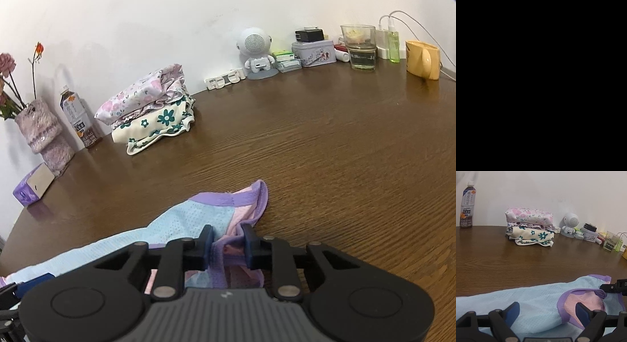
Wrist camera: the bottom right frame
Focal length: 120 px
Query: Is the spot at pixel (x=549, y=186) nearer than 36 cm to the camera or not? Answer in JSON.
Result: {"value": false}
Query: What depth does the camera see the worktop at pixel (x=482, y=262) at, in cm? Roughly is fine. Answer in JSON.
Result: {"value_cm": 27}
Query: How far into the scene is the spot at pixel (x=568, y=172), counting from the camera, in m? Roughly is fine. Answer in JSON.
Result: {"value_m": 0.54}
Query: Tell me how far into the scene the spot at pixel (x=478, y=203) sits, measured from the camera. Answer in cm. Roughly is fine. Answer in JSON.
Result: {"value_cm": 49}
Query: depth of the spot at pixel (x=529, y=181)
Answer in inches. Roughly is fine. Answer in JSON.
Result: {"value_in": 21}
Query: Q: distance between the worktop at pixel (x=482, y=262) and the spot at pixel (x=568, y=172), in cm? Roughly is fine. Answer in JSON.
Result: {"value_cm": 62}
